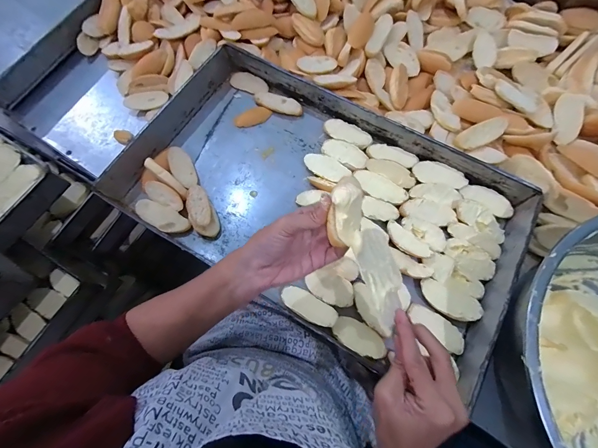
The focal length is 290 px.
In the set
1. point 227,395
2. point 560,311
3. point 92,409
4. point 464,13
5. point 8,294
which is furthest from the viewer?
point 464,13

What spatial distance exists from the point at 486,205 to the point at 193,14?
0.687 m

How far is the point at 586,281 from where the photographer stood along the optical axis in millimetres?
458

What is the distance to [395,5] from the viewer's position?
57.9 centimetres

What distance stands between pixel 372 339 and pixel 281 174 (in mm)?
314

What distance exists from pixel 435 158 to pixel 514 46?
0.315 meters

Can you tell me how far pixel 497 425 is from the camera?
1.331 ft

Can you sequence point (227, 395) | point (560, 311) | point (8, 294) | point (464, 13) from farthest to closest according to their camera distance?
point (464, 13) → point (560, 311) → point (8, 294) → point (227, 395)

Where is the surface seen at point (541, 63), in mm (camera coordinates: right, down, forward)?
(481, -319, 570)

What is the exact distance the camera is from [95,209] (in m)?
0.596

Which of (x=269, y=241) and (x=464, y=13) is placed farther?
(x=464, y=13)

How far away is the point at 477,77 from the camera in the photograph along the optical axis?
531 mm

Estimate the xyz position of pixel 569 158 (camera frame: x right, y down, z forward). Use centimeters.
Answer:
(48.0, -11.6, 50.8)

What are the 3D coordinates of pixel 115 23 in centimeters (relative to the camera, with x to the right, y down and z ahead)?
(-39.0, -42.7, 60.9)

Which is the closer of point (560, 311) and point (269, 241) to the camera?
point (269, 241)

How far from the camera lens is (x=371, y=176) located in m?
0.505

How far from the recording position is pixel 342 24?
60.9 centimetres

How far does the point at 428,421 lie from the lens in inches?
9.68

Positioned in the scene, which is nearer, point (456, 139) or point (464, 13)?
point (456, 139)

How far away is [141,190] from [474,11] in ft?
2.442

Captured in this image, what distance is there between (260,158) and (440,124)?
338 mm

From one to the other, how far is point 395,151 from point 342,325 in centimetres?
31.7

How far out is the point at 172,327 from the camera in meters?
0.320
